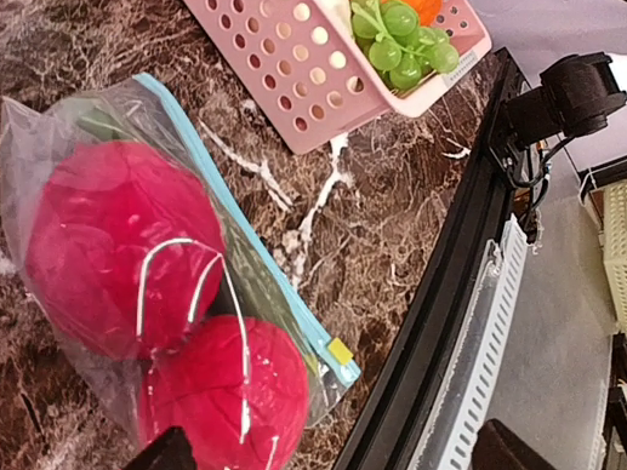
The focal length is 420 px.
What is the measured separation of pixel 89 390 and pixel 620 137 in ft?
2.635

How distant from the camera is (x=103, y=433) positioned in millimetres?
146

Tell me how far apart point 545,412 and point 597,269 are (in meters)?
0.363

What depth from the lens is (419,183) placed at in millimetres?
321

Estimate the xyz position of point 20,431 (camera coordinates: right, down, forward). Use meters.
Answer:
(-0.117, 0.078, 0.124)

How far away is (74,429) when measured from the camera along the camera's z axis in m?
0.139

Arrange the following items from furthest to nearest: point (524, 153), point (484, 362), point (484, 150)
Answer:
1. point (524, 153)
2. point (484, 150)
3. point (484, 362)

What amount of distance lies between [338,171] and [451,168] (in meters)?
0.143

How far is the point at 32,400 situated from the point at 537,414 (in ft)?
1.418

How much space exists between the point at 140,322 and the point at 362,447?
0.557ft

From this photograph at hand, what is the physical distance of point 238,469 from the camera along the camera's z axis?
0.395 ft

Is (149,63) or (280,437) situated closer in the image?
(280,437)

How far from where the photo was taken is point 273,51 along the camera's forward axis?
0.204 meters

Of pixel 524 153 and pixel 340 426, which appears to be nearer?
pixel 340 426

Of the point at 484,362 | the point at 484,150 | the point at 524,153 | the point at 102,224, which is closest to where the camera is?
the point at 102,224

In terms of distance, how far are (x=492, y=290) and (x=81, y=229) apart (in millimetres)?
339

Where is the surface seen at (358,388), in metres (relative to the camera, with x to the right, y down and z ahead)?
(0.026, 0.090, 0.233)

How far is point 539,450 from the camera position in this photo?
0.351 m

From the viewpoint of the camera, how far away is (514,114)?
44.0 centimetres

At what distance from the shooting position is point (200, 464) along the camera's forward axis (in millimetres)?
120

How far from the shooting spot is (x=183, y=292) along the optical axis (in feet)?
0.396

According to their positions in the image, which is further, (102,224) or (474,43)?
(474,43)

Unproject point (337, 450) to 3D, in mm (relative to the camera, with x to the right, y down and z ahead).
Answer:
(13, 121, 213)
